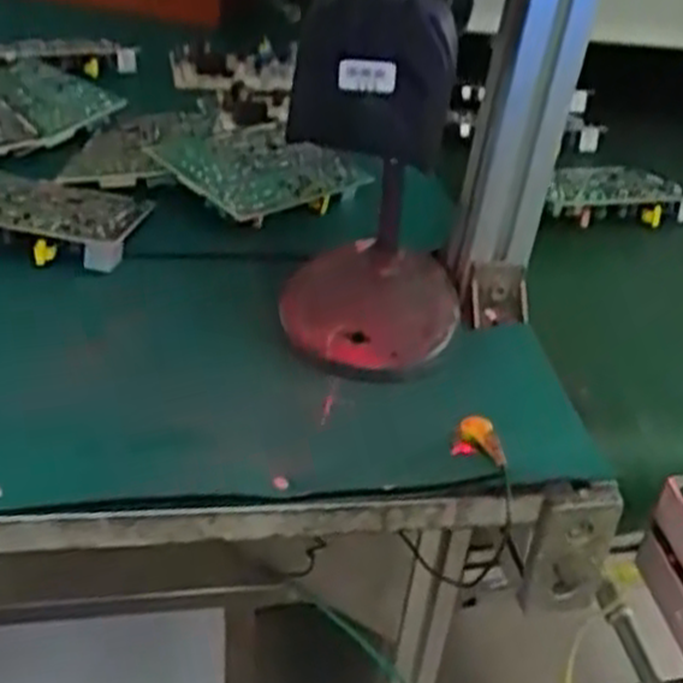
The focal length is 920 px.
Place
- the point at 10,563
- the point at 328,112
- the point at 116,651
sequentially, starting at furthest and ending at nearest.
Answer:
the point at 116,651 → the point at 10,563 → the point at 328,112

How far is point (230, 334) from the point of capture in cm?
57.2

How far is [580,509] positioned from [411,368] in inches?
4.75

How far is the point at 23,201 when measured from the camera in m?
0.588

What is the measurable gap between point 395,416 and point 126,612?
382 millimetres

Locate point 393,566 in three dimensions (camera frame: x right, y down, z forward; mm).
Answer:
(39, 167, 691)

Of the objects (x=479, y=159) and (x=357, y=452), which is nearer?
(x=357, y=452)

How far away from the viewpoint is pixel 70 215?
1.858 feet

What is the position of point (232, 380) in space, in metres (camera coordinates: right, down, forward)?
(-0.064, 0.023, 0.548)

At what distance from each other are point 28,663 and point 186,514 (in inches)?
17.63

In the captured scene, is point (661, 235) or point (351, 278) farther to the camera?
point (661, 235)

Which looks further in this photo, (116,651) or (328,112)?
(116,651)

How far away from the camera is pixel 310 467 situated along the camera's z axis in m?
0.466

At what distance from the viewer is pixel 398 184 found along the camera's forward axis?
1.808ft

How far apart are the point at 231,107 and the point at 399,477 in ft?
1.408

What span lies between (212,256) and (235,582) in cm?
28.5

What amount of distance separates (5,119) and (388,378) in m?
0.351

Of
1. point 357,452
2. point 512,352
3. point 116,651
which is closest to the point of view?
point 357,452

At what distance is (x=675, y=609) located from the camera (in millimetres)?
429

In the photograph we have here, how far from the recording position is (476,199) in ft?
1.835

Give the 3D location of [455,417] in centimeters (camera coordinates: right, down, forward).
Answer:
(5.9, 4.0, 47.9)

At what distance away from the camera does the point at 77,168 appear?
0.646m

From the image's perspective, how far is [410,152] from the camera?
442 millimetres
